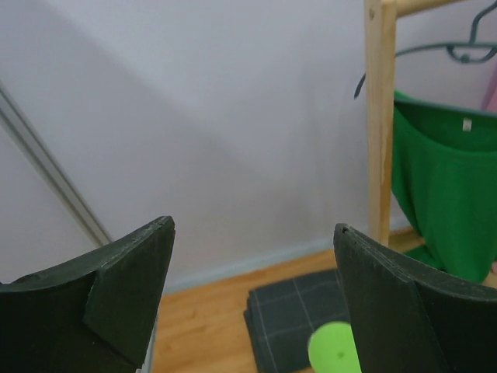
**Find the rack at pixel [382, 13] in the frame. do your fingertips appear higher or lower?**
lower

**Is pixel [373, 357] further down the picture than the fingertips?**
yes

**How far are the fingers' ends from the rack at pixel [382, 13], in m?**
about 0.314 m

